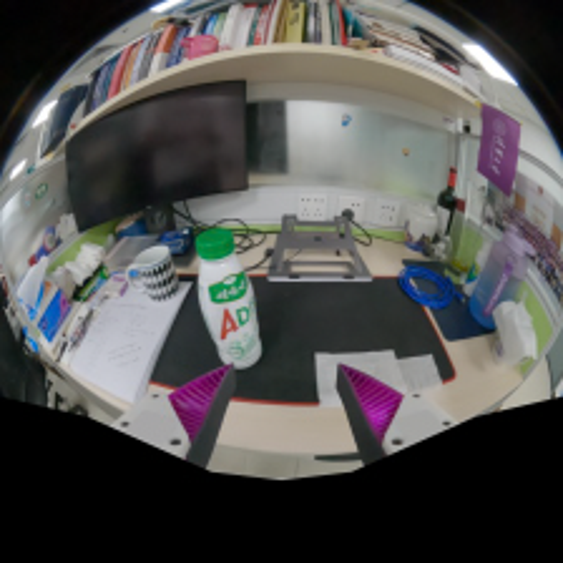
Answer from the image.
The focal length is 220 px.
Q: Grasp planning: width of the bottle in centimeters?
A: Around 6.0 cm
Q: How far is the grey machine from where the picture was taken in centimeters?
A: Around 53.5 cm
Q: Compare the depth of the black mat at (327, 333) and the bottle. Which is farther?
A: The black mat
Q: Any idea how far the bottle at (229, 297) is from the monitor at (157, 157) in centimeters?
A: Around 46.7 cm
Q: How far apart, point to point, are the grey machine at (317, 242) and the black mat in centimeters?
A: Around 25.2 cm
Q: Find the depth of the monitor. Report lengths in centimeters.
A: Around 42.2 cm
